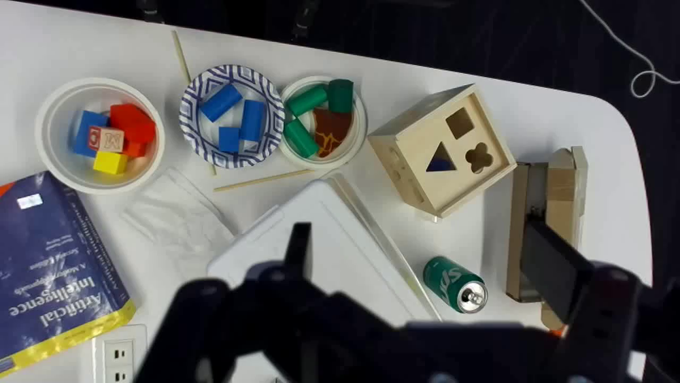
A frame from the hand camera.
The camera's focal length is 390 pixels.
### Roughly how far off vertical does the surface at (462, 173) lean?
roughly 85 deg

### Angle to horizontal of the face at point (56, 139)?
roughly 70 deg

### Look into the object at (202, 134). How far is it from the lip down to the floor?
roughly 0.033 m

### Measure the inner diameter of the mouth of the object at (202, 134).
roughly 0.138 m

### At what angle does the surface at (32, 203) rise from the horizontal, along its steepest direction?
roughly 1 deg

